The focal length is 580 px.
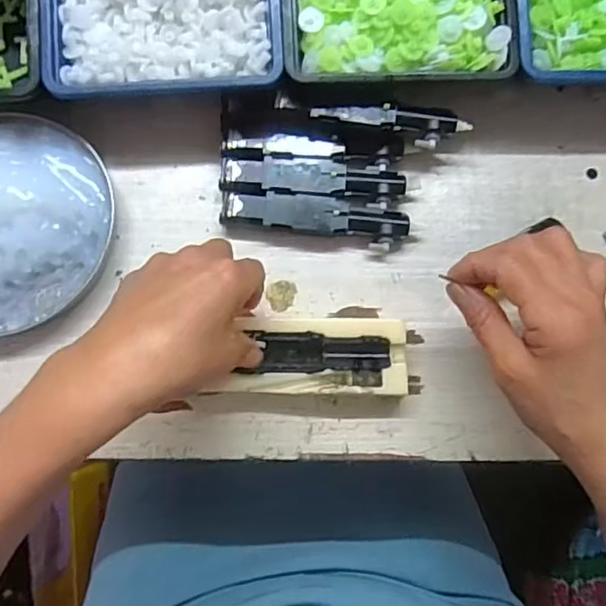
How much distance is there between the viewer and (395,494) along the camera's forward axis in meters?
0.521

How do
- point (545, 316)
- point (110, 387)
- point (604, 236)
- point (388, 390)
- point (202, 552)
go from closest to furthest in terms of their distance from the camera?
point (110, 387) → point (545, 316) → point (388, 390) → point (604, 236) → point (202, 552)

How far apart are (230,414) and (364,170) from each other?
18.0cm

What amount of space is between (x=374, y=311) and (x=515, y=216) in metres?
0.116

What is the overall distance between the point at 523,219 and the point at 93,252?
0.284 metres

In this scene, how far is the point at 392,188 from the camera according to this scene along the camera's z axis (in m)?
0.377

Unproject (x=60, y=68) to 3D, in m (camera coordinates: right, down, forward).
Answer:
(-0.148, -0.143, 0.345)

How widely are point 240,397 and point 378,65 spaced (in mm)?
221

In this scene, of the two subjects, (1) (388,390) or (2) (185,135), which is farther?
(2) (185,135)

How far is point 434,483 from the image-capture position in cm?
51.8

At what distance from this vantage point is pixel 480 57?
350 mm

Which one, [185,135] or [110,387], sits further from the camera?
[185,135]

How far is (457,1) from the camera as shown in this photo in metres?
0.343

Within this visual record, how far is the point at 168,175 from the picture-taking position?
15.54 inches

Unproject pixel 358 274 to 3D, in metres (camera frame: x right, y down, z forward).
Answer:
(0.036, -0.019, 0.379)

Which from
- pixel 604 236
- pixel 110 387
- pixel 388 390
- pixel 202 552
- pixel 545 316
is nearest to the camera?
pixel 110 387

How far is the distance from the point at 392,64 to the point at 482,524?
379 mm

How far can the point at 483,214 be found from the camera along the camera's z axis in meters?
0.389

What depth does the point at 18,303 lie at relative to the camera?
374 millimetres

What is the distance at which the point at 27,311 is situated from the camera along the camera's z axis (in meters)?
0.378

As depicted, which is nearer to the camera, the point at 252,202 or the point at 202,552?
the point at 252,202

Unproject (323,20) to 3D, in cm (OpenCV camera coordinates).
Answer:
(1.3, -17.5, 34.8)

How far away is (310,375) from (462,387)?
3.83 inches
